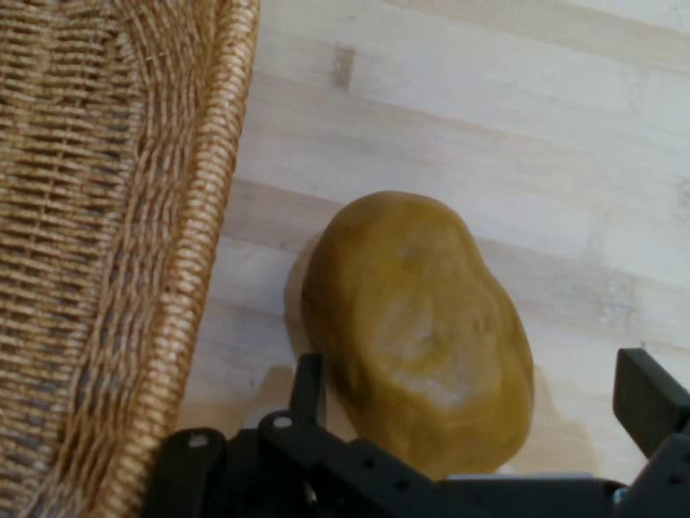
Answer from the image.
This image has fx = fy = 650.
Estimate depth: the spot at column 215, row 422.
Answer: About 215 mm
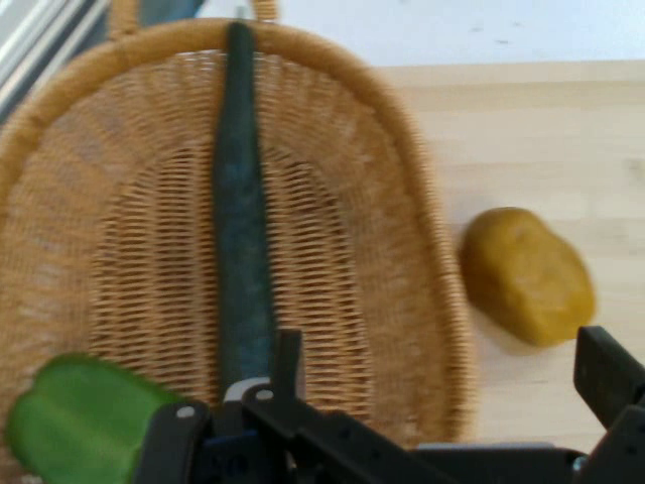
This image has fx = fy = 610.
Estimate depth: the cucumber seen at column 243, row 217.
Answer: About 360 mm
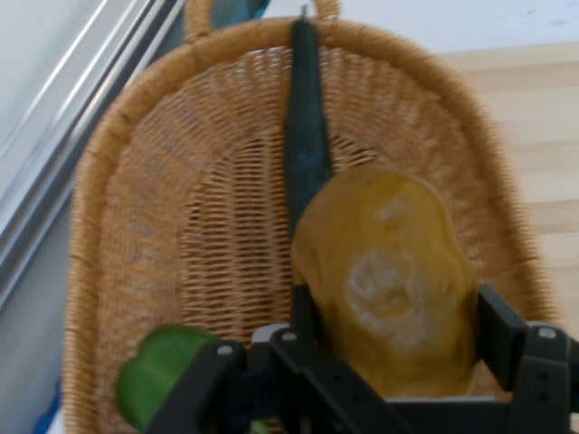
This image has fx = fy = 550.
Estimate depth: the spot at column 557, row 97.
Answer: About 422 mm
